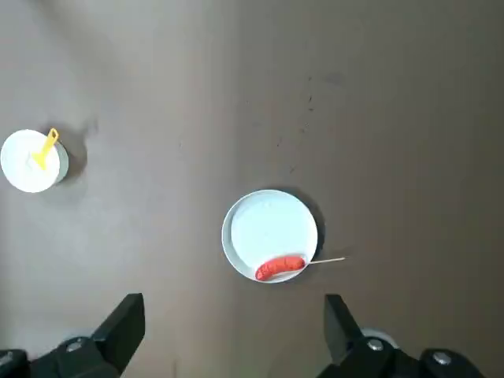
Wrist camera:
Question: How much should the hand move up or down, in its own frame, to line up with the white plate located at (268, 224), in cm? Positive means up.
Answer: -6.4

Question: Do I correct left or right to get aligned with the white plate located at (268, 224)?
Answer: right

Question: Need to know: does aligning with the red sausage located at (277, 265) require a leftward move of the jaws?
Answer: no

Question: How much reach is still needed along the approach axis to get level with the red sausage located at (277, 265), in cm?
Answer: 41.6

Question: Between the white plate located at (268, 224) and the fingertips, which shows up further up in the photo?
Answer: the white plate located at (268, 224)

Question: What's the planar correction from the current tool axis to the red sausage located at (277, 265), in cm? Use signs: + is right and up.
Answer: (5.4, -13.9)

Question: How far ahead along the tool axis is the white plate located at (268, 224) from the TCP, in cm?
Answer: 43.8

